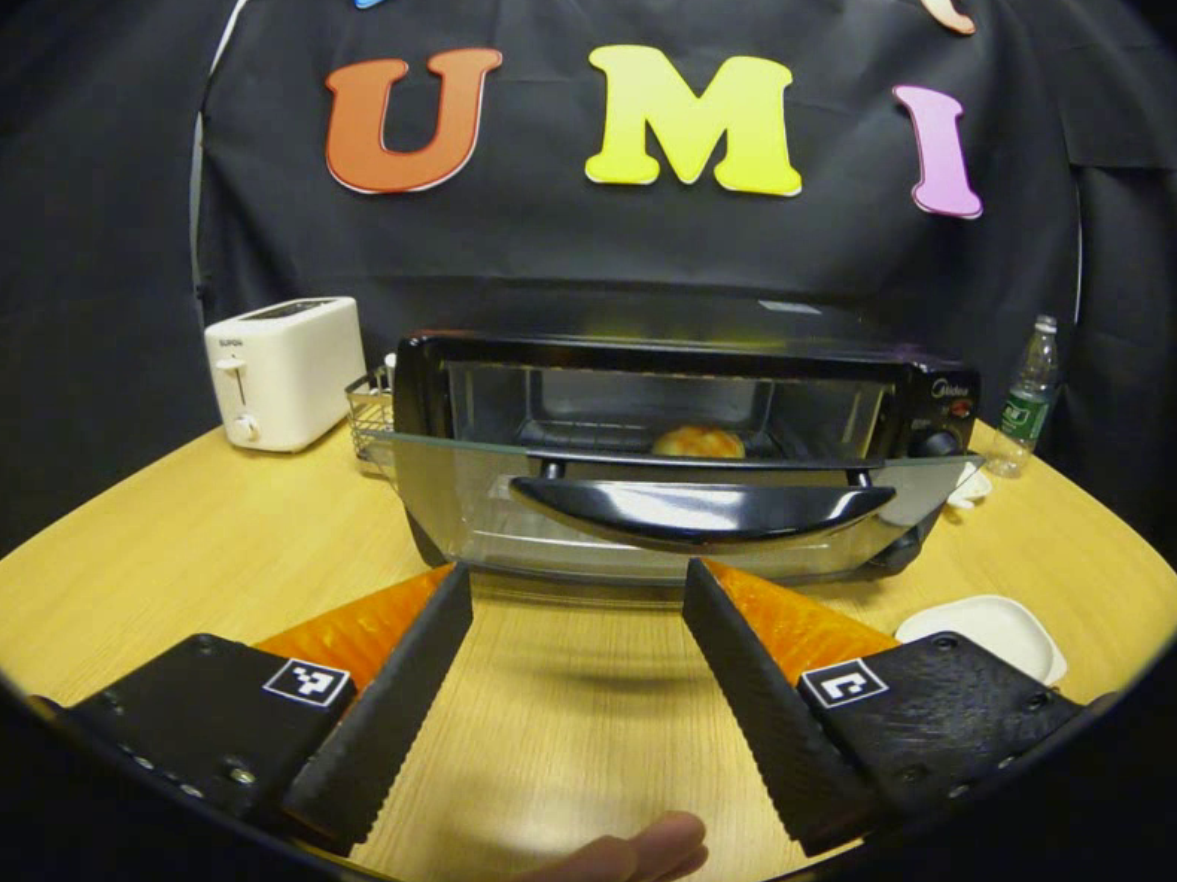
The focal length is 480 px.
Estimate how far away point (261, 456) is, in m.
0.414
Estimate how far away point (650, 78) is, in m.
0.601
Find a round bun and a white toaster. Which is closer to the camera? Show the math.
Round bun: pixel (695, 438), depth ≈ 31.1 cm
White toaster: pixel (285, 349), depth ≈ 40.6 cm
Comparison: 31.1 < 40.6
Closer: round bun
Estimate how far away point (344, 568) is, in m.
0.278
